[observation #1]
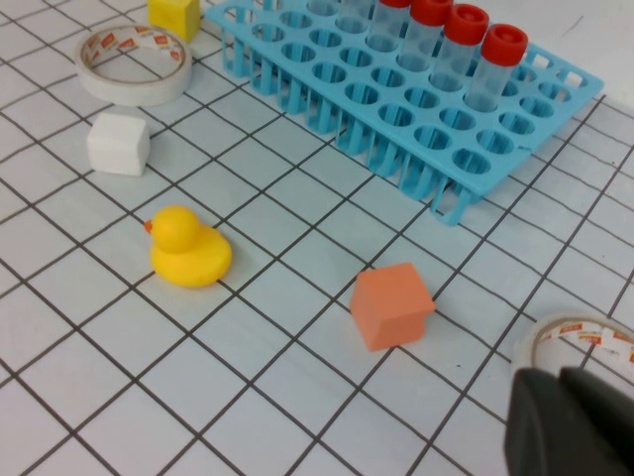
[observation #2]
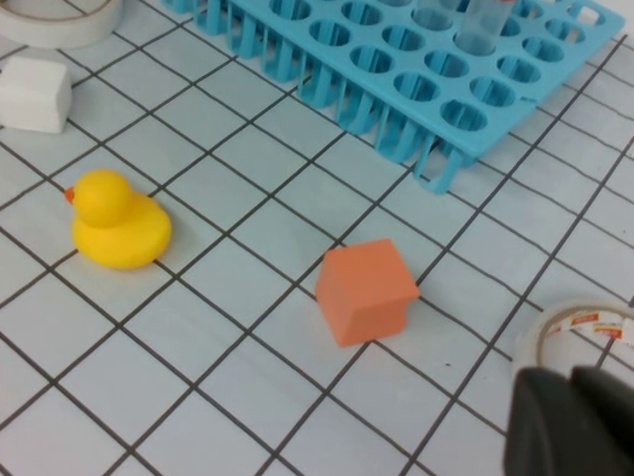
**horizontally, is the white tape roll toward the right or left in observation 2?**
Right

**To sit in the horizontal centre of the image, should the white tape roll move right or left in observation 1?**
Left

